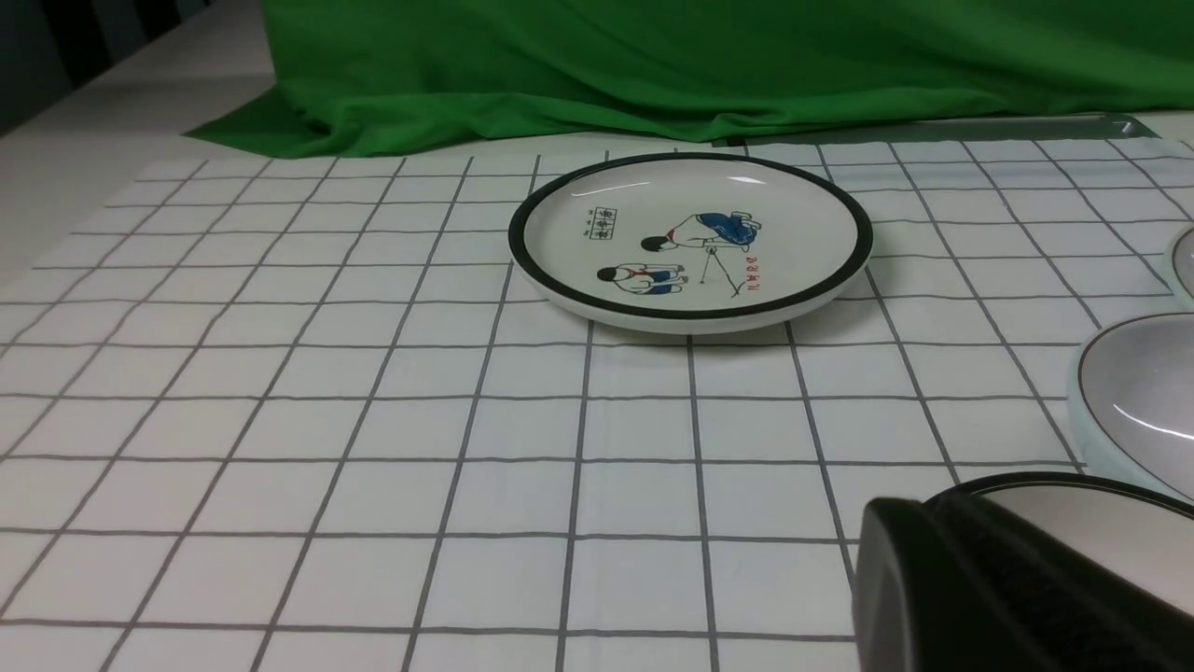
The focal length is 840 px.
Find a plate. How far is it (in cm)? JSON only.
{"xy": [673, 244], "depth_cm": 46.5}
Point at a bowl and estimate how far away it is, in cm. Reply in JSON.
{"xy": [1133, 362], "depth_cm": 36.1}
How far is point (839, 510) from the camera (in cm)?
30.8
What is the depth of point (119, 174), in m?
0.595
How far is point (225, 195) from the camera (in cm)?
55.7
